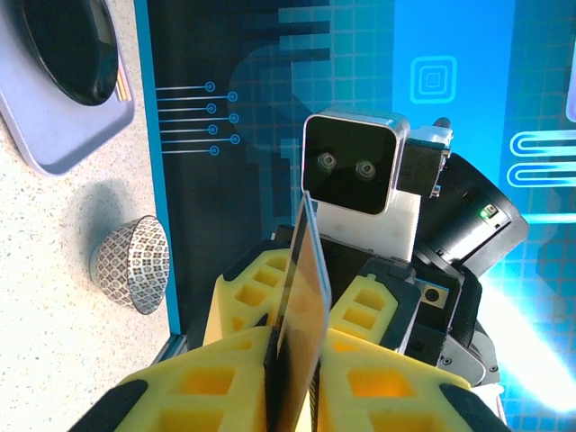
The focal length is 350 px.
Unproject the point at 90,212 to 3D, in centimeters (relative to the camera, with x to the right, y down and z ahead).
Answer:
(-23.1, -0.3, 40.7)

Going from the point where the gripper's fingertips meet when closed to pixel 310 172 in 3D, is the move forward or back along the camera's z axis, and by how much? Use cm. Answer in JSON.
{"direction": "forward", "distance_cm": 7.2}

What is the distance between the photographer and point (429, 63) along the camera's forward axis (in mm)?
586

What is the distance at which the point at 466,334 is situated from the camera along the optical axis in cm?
23.0

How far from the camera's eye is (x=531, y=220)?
2.074ft

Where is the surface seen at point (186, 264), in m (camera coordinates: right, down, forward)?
(-0.199, 0.096, 0.687)

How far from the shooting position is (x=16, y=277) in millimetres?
300

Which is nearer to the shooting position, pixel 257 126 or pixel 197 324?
pixel 257 126

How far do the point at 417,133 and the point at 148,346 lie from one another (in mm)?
541

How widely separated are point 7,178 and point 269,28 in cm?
46.2

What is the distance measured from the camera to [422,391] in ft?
0.194

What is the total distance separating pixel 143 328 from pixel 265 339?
52.3 cm

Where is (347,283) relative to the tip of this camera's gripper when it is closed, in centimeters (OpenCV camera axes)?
(2.7, -0.2, 7.3)

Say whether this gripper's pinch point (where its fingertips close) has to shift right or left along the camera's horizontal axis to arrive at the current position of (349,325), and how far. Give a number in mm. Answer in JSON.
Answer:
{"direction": "right", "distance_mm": 20}

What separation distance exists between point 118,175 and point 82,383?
256 mm

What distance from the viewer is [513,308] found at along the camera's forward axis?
0.671 m

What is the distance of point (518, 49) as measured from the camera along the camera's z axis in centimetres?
57.2

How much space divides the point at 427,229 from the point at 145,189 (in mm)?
459

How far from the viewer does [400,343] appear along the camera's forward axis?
0.114 meters

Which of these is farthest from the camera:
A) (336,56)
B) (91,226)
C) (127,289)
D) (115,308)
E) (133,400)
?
(336,56)

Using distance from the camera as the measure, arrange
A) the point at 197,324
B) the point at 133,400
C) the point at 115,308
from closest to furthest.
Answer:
1. the point at 133,400
2. the point at 115,308
3. the point at 197,324

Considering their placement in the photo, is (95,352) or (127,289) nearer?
(127,289)

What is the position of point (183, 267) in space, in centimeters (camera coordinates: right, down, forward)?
(-20.6, 10.3, 68.9)

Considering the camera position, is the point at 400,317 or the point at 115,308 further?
the point at 115,308

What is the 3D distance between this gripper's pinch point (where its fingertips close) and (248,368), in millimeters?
28

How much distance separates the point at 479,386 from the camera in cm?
25.5

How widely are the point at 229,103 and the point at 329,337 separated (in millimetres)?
598
